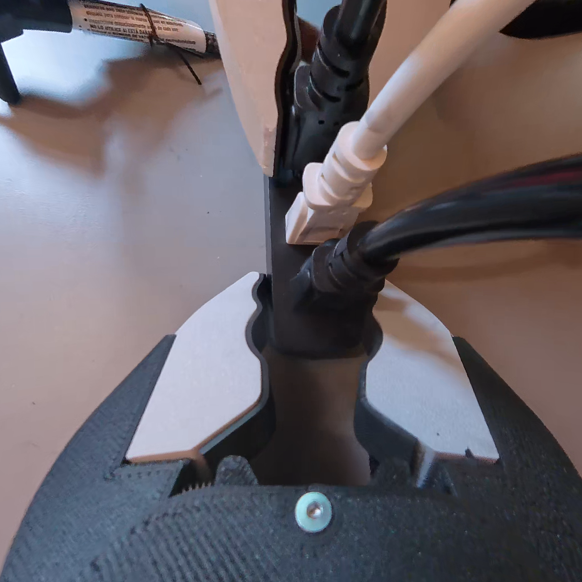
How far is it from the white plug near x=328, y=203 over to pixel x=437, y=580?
about 8.8 cm
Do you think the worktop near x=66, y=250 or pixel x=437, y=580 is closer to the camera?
pixel x=437, y=580
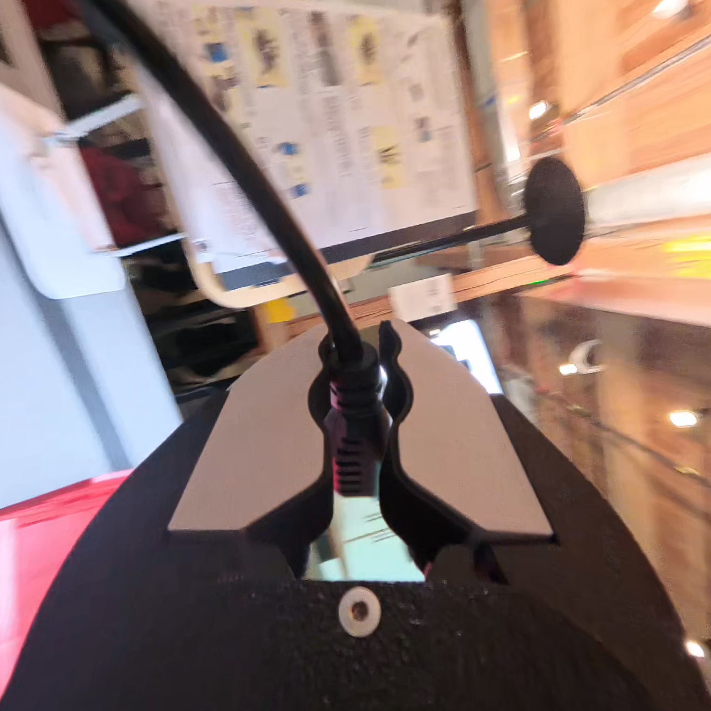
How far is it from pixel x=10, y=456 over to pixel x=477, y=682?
about 39.5 cm
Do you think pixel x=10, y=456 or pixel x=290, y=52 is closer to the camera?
pixel x=10, y=456
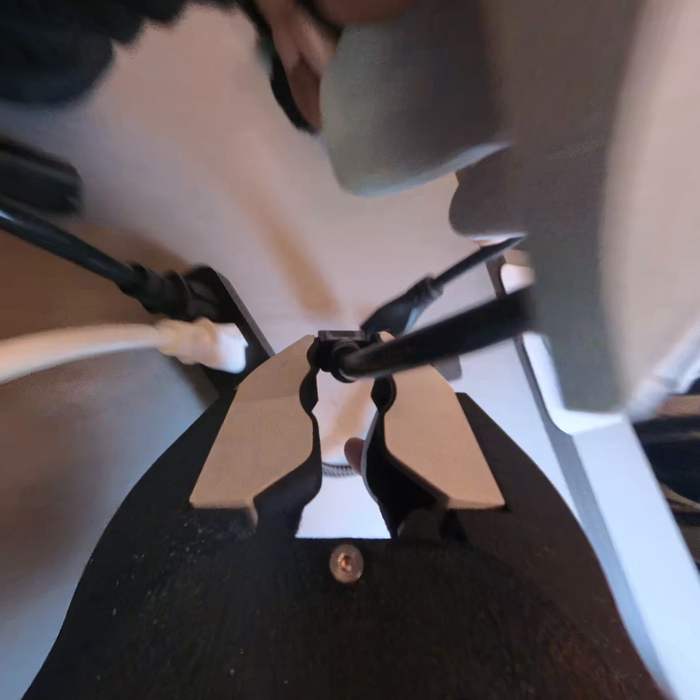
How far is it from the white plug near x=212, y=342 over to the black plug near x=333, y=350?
about 6.7 cm
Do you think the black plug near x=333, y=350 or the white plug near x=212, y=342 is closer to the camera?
the black plug
